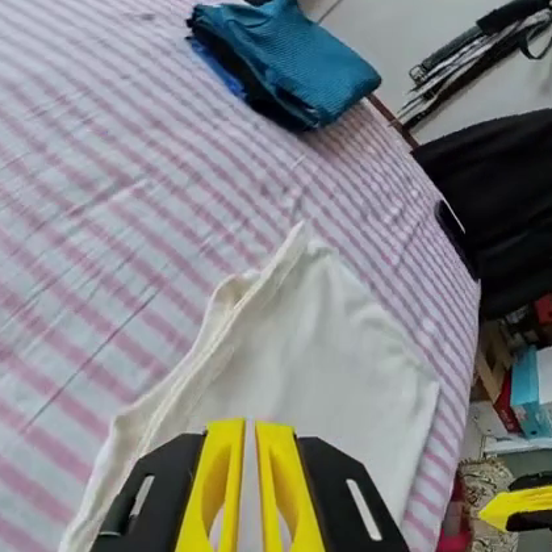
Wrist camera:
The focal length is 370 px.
pixel (132, 444) depth (cm): 23.8
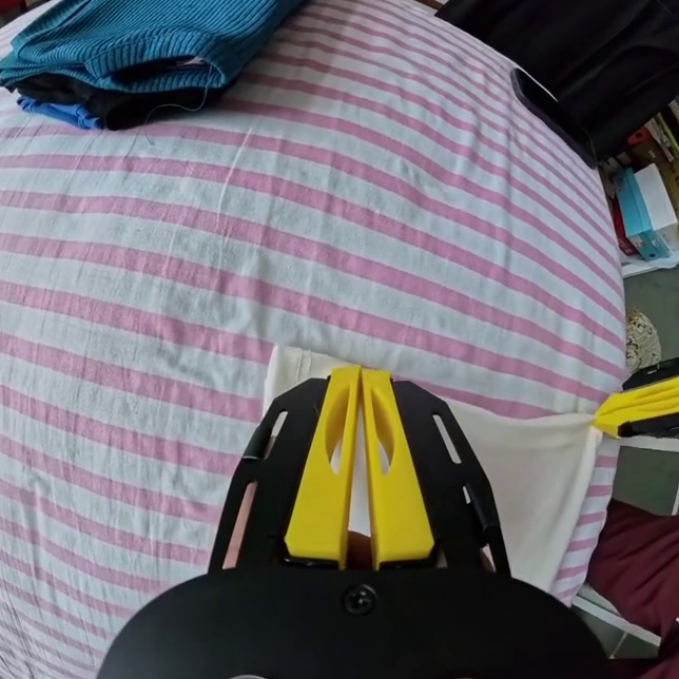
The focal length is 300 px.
pixel (119, 377) depth (cm): 15.0
